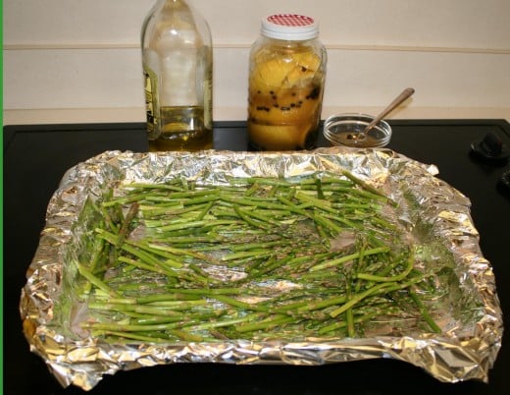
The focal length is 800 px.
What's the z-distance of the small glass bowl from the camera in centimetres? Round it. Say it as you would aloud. one hundred twenty-eight centimetres
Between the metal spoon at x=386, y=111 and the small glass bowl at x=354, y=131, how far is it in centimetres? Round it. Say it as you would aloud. seven centimetres
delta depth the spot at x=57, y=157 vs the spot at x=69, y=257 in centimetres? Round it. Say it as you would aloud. twenty-three centimetres
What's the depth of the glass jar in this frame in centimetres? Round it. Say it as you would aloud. one hundred twelve centimetres
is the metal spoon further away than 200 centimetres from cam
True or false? false
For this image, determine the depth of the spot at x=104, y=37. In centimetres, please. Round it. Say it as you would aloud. one hundred twenty-five centimetres
